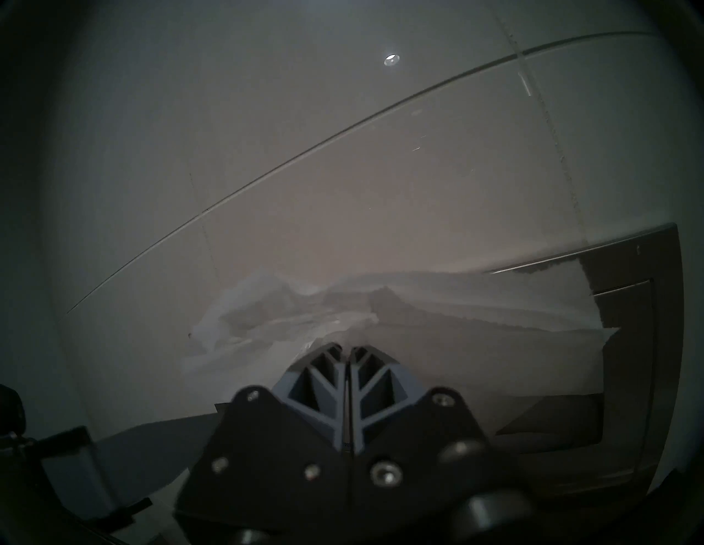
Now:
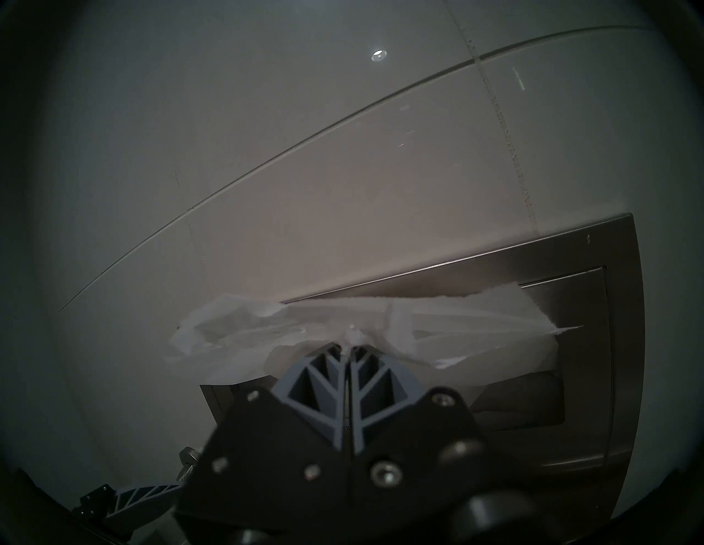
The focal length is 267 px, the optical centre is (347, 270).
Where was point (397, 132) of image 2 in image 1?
[434, 129]
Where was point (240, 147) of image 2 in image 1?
[260, 145]
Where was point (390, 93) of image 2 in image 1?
[426, 87]
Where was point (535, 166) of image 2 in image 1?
[584, 170]
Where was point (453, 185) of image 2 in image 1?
[496, 187]
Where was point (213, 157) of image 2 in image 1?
[231, 156]
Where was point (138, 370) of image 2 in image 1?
[147, 374]
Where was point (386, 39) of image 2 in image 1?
[421, 30]
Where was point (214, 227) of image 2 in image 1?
[230, 229]
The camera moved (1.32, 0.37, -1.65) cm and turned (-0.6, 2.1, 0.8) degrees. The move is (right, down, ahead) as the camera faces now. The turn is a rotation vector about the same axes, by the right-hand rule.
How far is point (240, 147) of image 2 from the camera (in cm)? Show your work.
Same point in image 1: (260, 145)
Lens distortion: small
Without the rotation = (260, 145) rotated by (0.6, -2.1, -0.8) degrees = (247, 141)
Disparity in x = 247 - 240 = 7 px, too small to triangulate
Depth ≈ 23.2 cm
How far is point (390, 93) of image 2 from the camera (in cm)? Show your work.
Same point in image 1: (426, 87)
Lens distortion: too large to triangulate
Depth ≈ 17.4 cm
